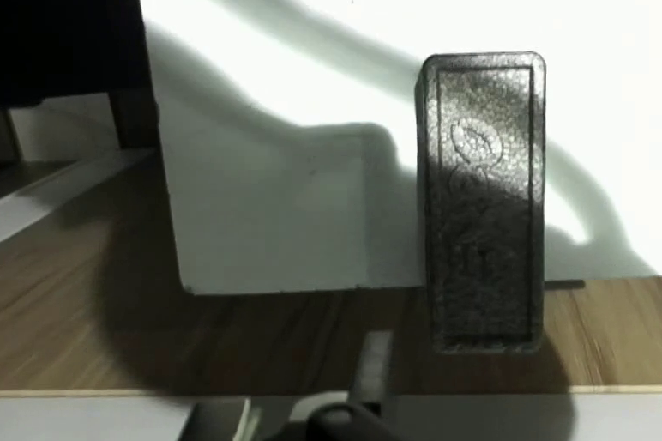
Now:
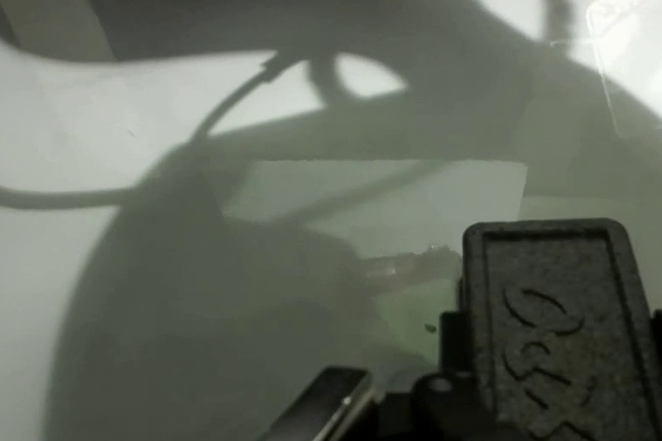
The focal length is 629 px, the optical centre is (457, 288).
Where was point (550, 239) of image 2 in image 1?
moved
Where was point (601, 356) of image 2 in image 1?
moved
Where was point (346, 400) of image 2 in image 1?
on the gripper
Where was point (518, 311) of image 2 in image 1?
moved
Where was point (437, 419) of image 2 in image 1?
on the gripper
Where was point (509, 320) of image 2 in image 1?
moved
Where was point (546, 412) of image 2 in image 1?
moved
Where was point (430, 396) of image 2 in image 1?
on the gripper
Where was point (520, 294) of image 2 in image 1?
moved
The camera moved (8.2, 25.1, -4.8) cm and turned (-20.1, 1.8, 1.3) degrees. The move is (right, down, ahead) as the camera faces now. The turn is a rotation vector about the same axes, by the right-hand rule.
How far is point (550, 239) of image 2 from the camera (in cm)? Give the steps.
Same point in image 1: it moved, so can't triangulate
Depth ≈ 18.3 cm
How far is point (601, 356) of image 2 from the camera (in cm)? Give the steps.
Same point in image 1: it moved, so can't triangulate
Depth ≈ 15.5 cm
